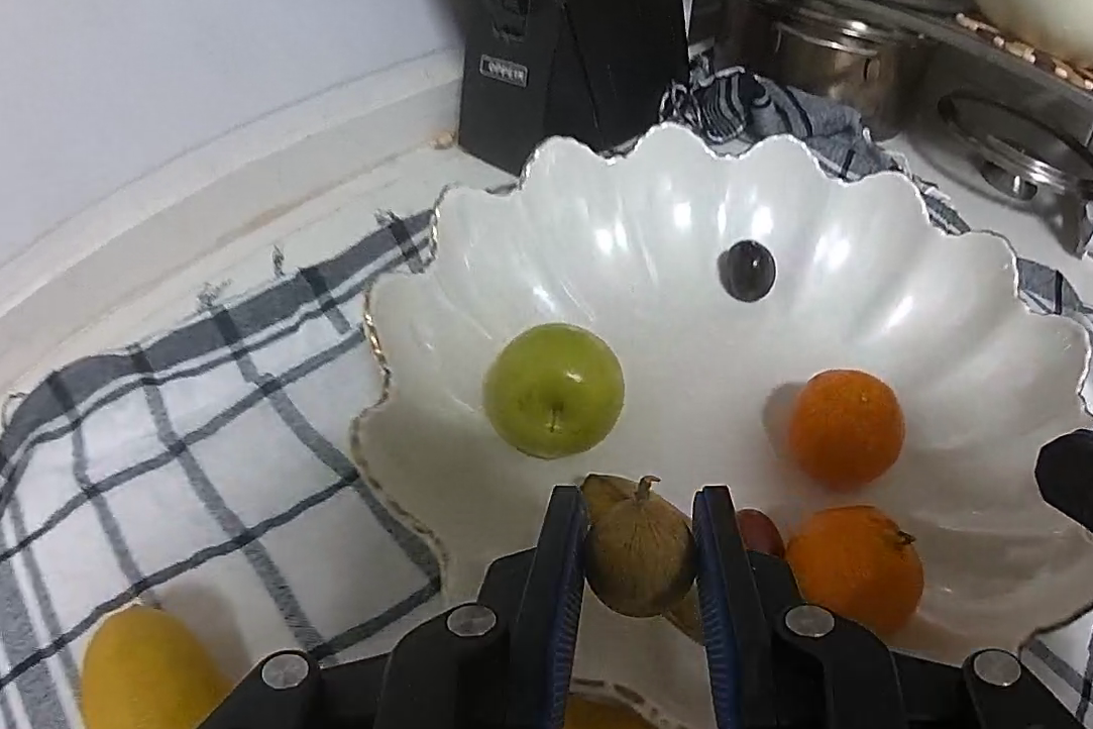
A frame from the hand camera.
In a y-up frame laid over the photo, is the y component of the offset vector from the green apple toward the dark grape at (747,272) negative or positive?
positive
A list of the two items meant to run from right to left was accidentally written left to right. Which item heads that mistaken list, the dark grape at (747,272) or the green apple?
the green apple
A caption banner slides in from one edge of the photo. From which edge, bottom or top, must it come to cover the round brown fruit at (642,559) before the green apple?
bottom
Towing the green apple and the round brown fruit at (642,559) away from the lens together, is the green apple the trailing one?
no
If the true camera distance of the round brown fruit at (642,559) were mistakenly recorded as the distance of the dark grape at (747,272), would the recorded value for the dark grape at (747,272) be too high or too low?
too low
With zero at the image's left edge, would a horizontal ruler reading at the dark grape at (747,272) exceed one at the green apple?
yes
